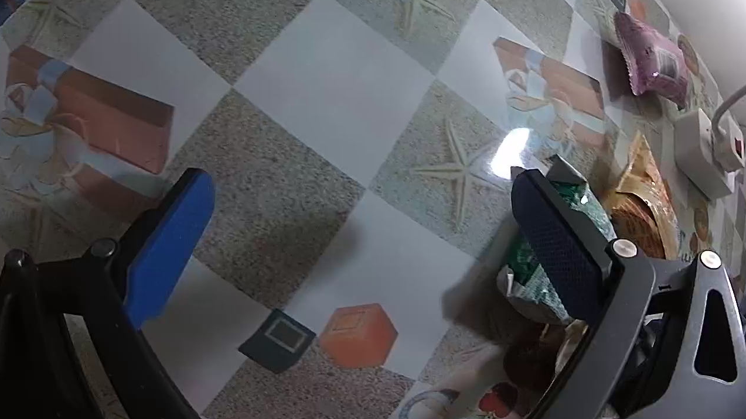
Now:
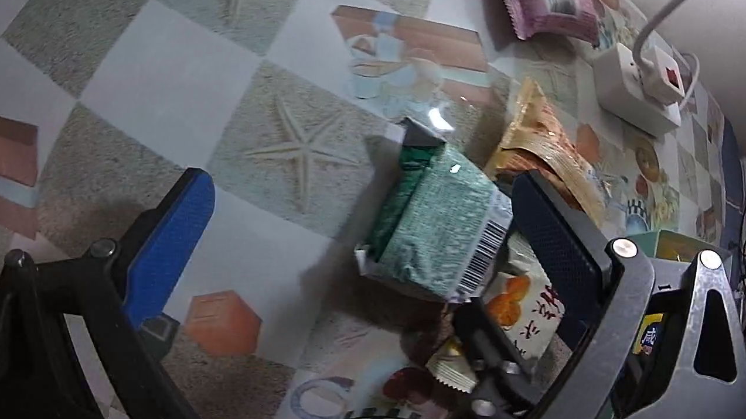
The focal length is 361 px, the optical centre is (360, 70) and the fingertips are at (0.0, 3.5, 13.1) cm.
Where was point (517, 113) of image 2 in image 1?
[626, 161]
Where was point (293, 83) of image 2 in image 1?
[460, 106]
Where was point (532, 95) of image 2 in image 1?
[641, 147]
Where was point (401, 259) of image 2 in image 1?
[542, 284]
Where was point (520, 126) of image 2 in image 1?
[630, 173]
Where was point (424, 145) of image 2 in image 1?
[568, 182]
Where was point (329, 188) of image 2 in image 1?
[480, 210]
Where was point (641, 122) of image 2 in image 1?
[704, 184]
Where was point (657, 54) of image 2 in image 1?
[730, 124]
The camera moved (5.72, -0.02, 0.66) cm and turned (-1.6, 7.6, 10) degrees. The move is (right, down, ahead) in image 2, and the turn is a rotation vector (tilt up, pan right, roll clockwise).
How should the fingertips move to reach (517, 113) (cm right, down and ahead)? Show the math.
Same point in image 1: (626, 161)
Lens distortion: too large to triangulate
Depth by eye ≈ 17.1 cm
Right of the camera ≈ 8.0 cm
Down from the camera ≈ 2.2 cm
Offset = (right, down, depth) - fingertips = (8.0, 2.2, 17.1) - (0.0, 3.5, 13.1) = (8.0, -1.3, 4.0) cm
Between the fingers? no
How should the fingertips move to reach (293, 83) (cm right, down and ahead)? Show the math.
Same point in image 1: (460, 106)
Lens distortion: small
Without the rotation = (460, 106) rotated by (1.6, -7.6, -10) degrees = (414, 82)
Shift in x = 414 - 293 = 121 px
Pixels from centre = 414 - 360 = 54 px
Depth = (focal length * move right - pixels from centre * move ahead) / shift = (361 * 5.72 - 54 * 0.66) / 121 = (2064.92 - 35.64) / 121 = 2029.28 / 121 = 16.8 cm
Right of the camera = (x - centre x) * depth / focal length = (293 - 360) * 16.8 / 361 = -3.1 cm
Down from the camera = (y - centre y) * depth / focal length = (83 - 70) * 16.8 / 361 = 0.6 cm
Offset = (right, down, depth) - fingertips = (-3.1, 0.6, 16.8) - (0.0, 3.5, 13.1) = (-3.1, -2.9, 3.7) cm
Between the fingers? no
